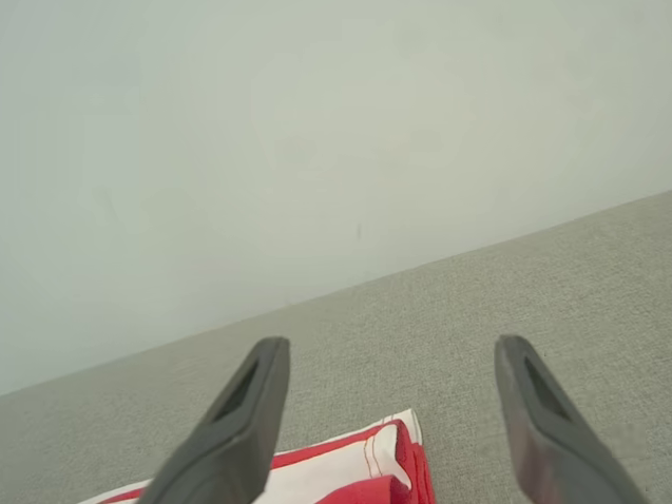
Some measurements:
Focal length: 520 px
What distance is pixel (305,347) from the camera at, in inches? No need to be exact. 15 inches
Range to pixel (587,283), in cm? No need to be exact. 33 centimeters
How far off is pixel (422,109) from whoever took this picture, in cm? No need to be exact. 56 centimeters
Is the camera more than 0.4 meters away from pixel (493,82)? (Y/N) Y
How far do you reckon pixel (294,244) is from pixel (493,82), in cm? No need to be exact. 29 centimeters
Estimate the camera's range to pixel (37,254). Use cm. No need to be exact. 67 centimeters
